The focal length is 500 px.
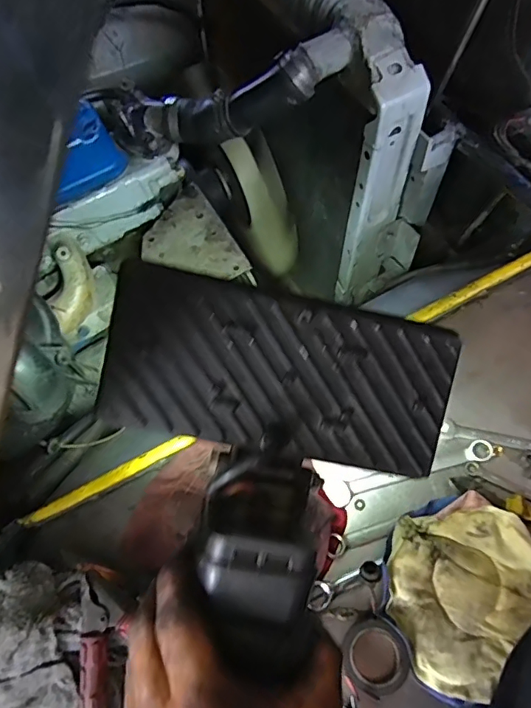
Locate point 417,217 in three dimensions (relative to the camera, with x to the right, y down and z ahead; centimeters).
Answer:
(25.0, -22.3, 81.8)

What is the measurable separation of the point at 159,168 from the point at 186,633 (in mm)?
669

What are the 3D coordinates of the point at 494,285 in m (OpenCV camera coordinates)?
(0.267, -0.079, 0.578)

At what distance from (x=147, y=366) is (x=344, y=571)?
0.281 metres

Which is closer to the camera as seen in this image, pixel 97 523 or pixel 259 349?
pixel 259 349

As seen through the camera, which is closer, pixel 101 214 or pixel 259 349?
pixel 259 349

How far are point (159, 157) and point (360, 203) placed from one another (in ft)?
0.998

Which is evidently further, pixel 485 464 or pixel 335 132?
pixel 335 132

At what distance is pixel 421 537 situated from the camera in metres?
0.441

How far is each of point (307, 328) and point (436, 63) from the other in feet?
2.422

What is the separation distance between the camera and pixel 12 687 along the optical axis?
0.388 metres

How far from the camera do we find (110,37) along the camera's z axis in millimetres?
1063

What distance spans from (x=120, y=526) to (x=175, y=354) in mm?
253

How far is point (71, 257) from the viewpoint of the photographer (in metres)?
0.724

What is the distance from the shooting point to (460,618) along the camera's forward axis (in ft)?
1.370

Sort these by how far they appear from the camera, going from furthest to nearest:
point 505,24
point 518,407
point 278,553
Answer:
point 505,24 → point 518,407 → point 278,553

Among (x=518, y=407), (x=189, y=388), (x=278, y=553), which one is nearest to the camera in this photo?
(x=278, y=553)

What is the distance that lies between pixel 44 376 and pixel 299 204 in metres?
0.667

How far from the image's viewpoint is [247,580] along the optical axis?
253mm

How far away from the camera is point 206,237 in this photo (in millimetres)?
774

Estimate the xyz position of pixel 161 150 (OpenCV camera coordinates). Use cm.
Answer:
(-15.0, -29.5, 73.6)

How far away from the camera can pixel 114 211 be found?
0.763 m

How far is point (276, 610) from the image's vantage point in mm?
256
